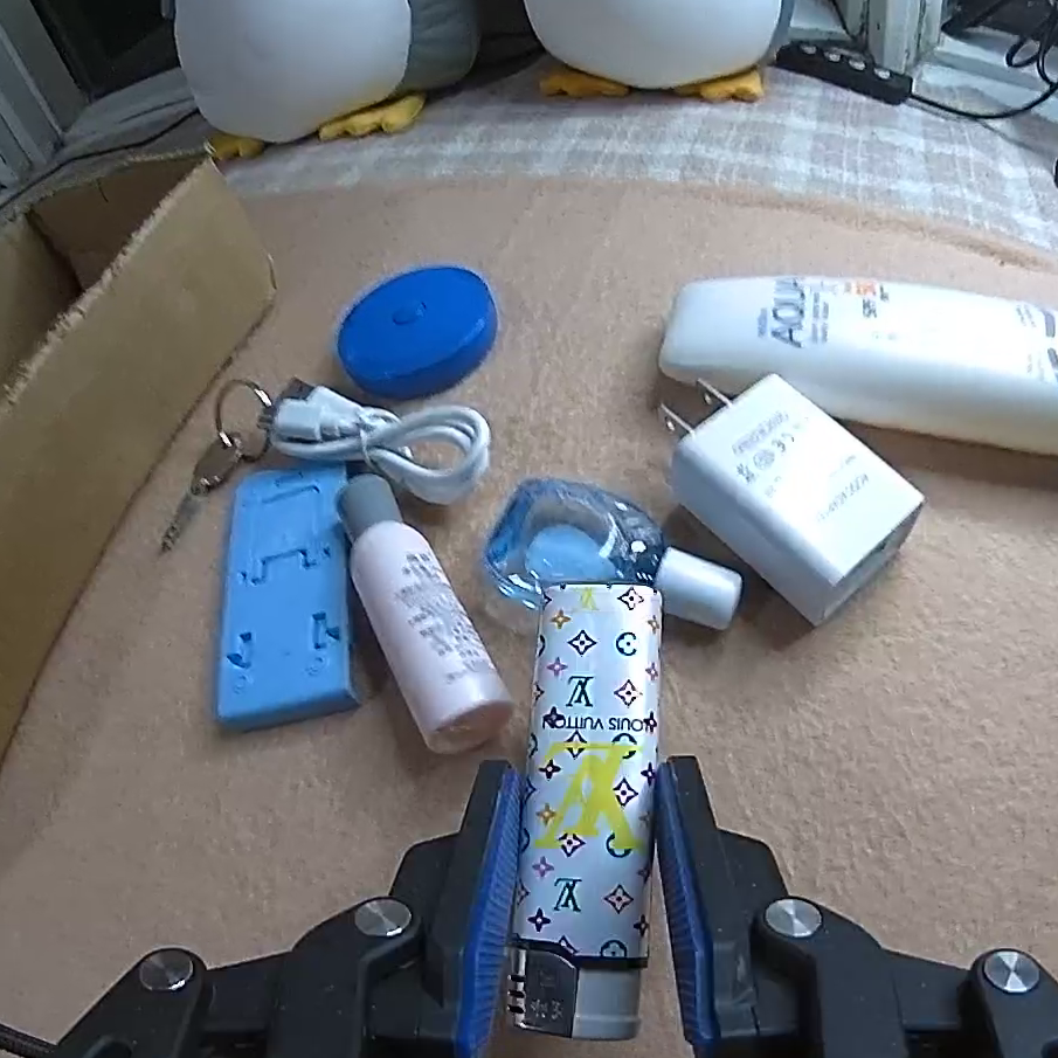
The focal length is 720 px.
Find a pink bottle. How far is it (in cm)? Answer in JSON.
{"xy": [426, 631], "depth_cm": 14.7}
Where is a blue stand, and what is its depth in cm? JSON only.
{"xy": [282, 602], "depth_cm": 17.1}
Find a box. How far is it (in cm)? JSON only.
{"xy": [34, 485], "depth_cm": 15.7}
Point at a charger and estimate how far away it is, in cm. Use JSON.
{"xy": [800, 497], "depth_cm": 14.4}
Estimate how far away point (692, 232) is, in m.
0.221
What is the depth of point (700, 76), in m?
0.259
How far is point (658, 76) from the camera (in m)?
0.260
